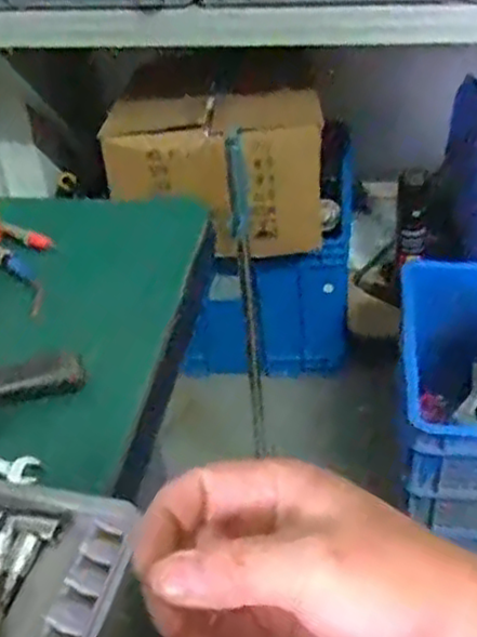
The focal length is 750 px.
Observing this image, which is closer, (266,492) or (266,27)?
(266,492)

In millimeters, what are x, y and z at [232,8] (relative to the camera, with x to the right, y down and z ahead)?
(-11, -545, 1327)

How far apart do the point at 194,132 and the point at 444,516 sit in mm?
769

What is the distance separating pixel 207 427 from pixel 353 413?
14.59 inches

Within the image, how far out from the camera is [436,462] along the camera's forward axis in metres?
1.104

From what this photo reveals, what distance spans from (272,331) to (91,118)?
0.667m

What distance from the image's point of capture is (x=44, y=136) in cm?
183.8

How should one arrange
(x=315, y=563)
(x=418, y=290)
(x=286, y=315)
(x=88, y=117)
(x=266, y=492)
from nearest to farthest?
(x=315, y=563) → (x=266, y=492) → (x=418, y=290) → (x=286, y=315) → (x=88, y=117)

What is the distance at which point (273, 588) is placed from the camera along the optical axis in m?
0.240

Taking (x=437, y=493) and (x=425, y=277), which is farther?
(x=425, y=277)

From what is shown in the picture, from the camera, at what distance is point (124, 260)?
0.710 m

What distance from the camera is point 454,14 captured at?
1.239 m

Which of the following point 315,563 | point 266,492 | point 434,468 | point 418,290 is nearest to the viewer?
point 315,563

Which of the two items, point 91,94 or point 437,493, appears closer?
point 437,493

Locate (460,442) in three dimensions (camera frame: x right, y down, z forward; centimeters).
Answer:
(31.7, 17.8, 107.4)

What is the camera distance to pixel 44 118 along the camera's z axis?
1800 mm

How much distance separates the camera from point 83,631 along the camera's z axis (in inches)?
12.86

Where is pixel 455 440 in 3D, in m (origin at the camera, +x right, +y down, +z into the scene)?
(0.311, 0.176, 1.077)

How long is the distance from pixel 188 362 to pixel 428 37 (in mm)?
779

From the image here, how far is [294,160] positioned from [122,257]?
0.683 metres

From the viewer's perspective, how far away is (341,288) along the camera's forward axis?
5.067ft

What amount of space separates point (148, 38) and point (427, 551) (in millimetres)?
1364

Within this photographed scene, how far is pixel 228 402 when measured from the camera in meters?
1.619
